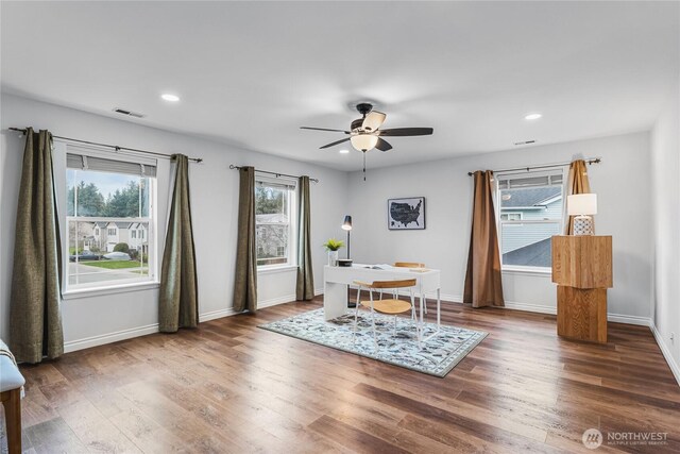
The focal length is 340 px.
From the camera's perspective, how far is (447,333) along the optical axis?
13.4ft

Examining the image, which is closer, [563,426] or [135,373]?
[563,426]

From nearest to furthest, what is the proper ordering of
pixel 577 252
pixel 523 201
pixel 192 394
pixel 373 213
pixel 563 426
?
pixel 563 426 < pixel 192 394 < pixel 577 252 < pixel 523 201 < pixel 373 213

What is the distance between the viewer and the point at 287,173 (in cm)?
599

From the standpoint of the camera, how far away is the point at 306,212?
614 centimetres

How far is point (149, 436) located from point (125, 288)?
2352 millimetres

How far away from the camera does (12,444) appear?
5.76 ft

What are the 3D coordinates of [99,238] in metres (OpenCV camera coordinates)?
(-2.71, 0.13, 3.89)

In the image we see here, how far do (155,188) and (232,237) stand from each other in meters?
1.26

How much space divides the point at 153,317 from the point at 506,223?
17.3 feet

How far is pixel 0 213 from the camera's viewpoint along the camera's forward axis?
3.14m

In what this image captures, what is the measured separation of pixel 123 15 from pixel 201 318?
3.72 meters

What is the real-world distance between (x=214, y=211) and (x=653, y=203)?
18.6 ft

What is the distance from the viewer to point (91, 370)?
10.2ft

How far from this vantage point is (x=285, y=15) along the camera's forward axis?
202 centimetres

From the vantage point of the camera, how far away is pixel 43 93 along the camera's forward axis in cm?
314

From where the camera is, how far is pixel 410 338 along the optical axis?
12.9 feet

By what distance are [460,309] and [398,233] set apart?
1.89 m

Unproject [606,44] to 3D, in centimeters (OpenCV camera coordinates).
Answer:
(178, -122, 231)

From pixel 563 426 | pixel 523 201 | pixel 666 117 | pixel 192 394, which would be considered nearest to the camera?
pixel 563 426

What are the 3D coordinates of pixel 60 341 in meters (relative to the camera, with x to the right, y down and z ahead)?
(-2.71, 1.11, 3.33)

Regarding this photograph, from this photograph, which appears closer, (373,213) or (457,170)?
(457,170)

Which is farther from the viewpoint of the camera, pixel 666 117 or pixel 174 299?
pixel 174 299
